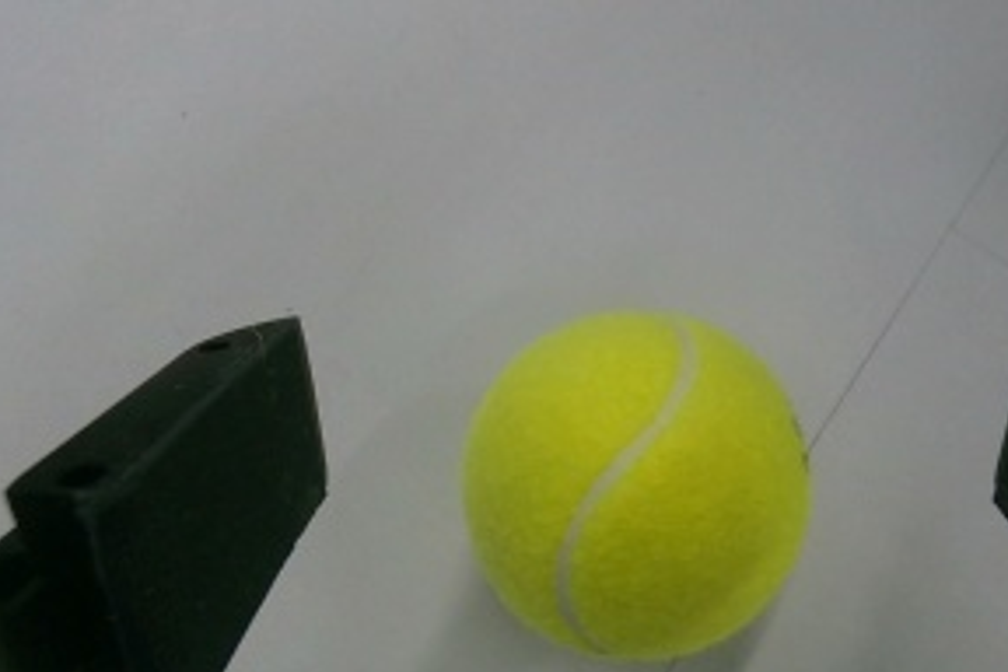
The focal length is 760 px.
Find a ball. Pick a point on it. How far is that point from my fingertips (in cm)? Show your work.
Where the fingertips would meet: pixel (646, 387), depth: about 10.8 cm
Ball: pixel (635, 477), depth: about 11.8 cm
Ahead = object depth - fingertip depth = 11.8 - 10.8 = 1.0 cm
Right of the fingertips: about -0.1 cm
Down from the fingertips: about 1.3 cm
Distance = sqrt(ahead^2 + right^2 + down^2) = sqrt(1.0^2 + (-0.1)^2 + 1.3^2) = 1.6 cm
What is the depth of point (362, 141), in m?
0.21
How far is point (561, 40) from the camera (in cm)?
22.8
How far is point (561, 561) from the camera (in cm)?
12.2
